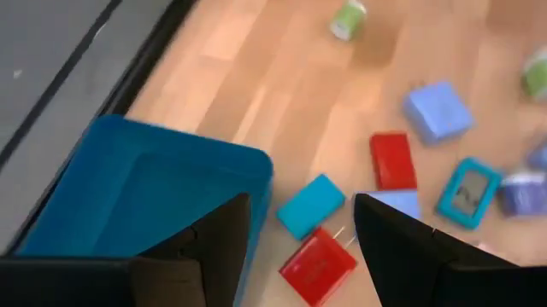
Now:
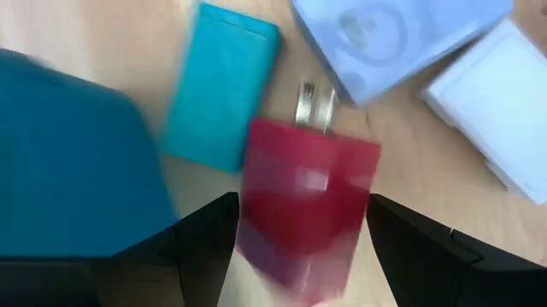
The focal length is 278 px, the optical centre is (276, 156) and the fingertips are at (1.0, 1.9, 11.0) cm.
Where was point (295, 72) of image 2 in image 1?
[343, 218]
